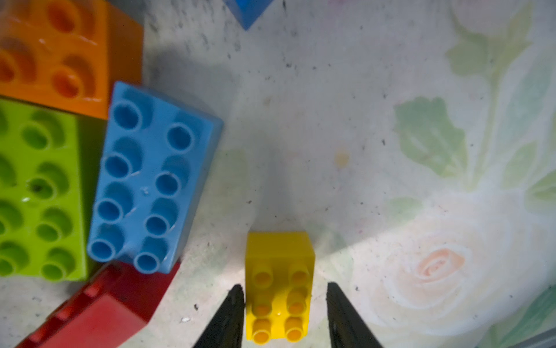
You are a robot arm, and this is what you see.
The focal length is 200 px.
### If you flipped this picture across its vertical axis, on which side of the green brick at x=51, y=143 would the yellow lego brick at x=279, y=303 be: right or left?
left

### If the image's left-right axis were kept as is, which side of the yellow lego brick at x=279, y=303 would the orange brick at x=72, y=45 be on: left or right?
left

### Does reaching the orange brick at x=72, y=45 with the camera take a longer move than reaching the yellow lego brick at x=279, y=303?
no

### After a horizontal flip of the image, would the green brick at x=51, y=143 sit on the right side of the blue brick at x=161, y=141?
yes

### After exchanging the positions of the orange brick at x=72, y=45 and the yellow lego brick at x=279, y=303, would the camera see the yellow lego brick at x=279, y=303 as the more distant of the two?
no

### Which way, right or left in the image, would the orange brick at x=72, y=45 be shoved if the blue brick at x=161, y=141 were pushed straight into it?
left

